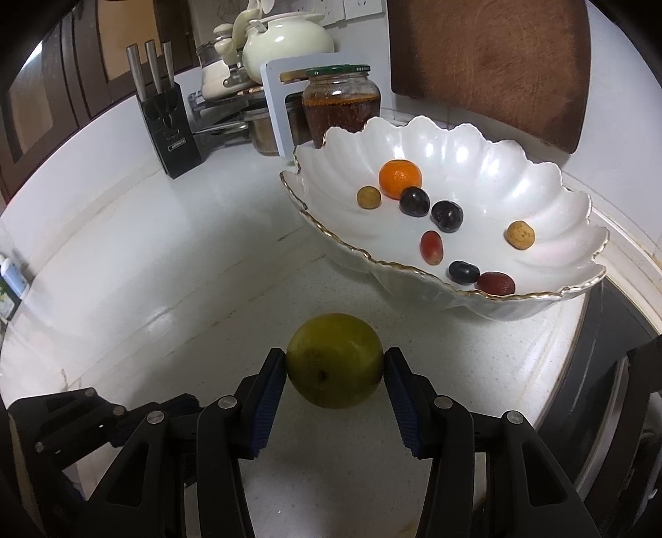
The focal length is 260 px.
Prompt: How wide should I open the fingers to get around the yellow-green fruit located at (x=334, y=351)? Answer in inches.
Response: Approx. 1.8 inches

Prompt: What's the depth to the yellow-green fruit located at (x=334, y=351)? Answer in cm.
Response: Approx. 10.7 centimetres

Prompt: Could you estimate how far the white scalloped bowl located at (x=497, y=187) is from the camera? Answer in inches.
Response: Approx. 9.4 inches

